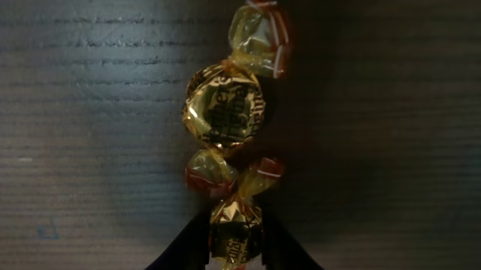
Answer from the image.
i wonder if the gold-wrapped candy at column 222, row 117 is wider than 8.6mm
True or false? True.
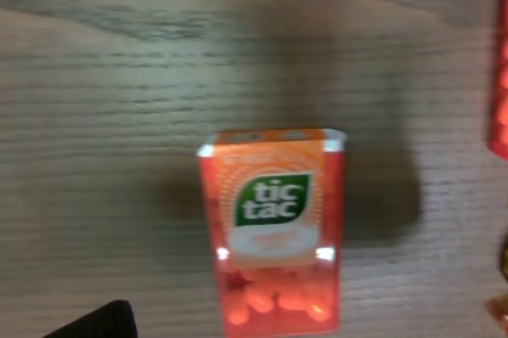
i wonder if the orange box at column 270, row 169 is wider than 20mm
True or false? True.
